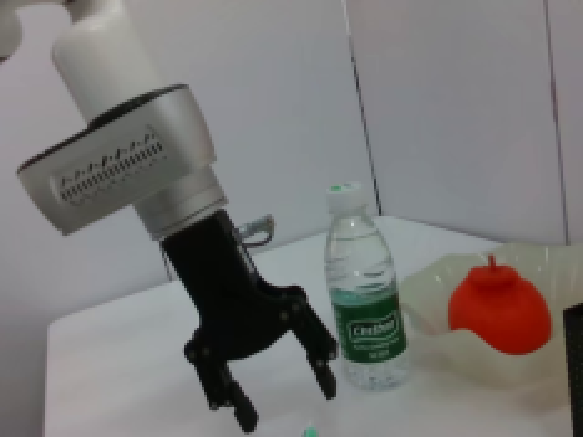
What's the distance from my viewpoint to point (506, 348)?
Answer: It's 47.5 centimetres away.
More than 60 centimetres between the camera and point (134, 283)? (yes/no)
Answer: yes
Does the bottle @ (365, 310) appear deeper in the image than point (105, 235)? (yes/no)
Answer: no
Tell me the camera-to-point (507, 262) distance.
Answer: The depth is 59.0 centimetres.
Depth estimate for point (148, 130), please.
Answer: It's 31.8 centimetres away.
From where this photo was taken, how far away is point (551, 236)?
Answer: I'd estimate 69.6 centimetres.
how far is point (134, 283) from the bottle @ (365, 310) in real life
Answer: The distance is about 53.4 centimetres.
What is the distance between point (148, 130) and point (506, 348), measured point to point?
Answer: Estimated: 34.7 centimetres.
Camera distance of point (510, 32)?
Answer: Point (510, 32) sits about 66.7 centimetres away.
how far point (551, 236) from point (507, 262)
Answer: My estimate is 14.4 centimetres.
